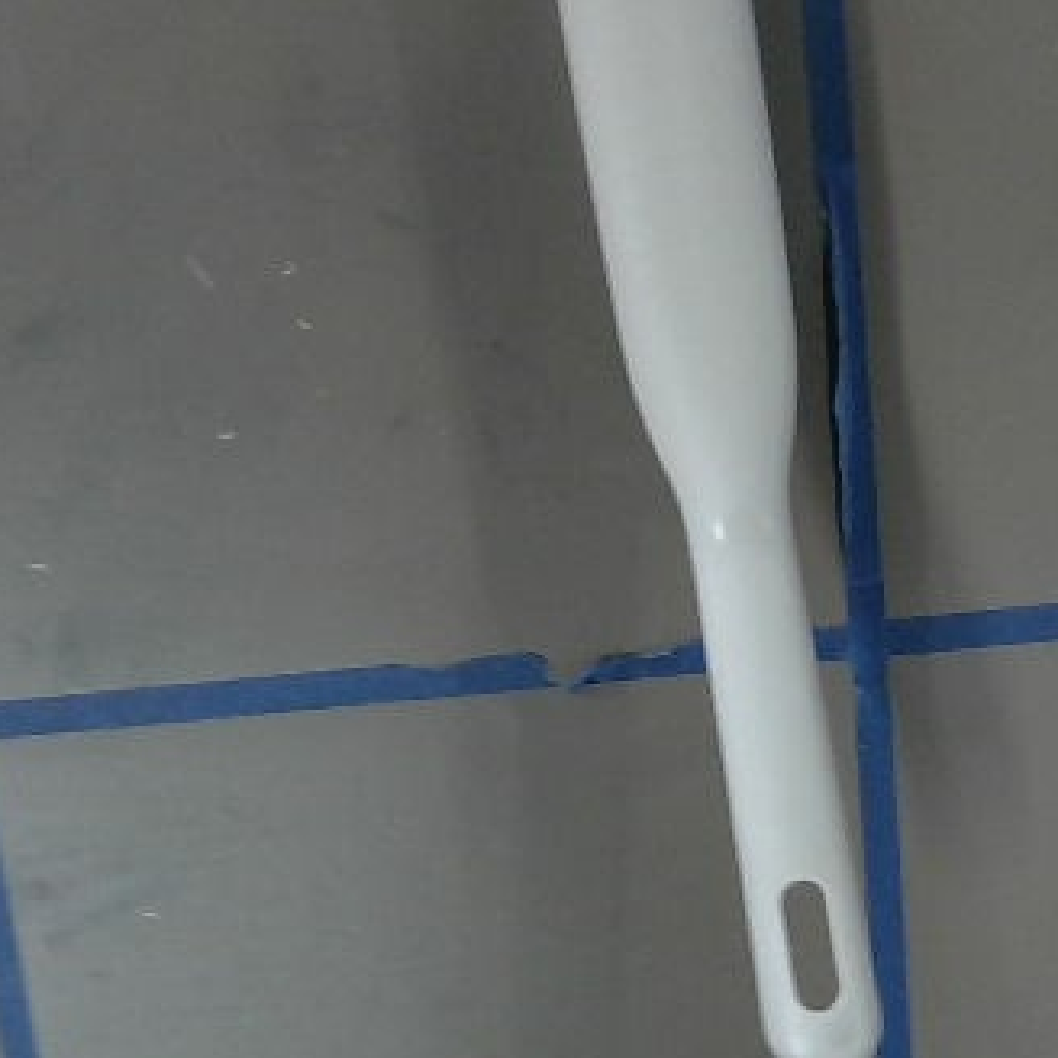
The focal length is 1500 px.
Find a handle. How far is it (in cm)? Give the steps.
Pixel: (775, 766)
Endpoints: (731, 800), (836, 784)
Span in the image = sqrt((836 - 731)^2 + (800 - 784)^2) = 106 px
Physical span: about 2.3 cm
Depth = focal length * physical span / span in the image = 1500 * 2.3 / 106 = 32.5 cm
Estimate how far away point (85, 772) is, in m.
0.389
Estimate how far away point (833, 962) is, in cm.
31.9
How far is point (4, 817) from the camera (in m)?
0.391
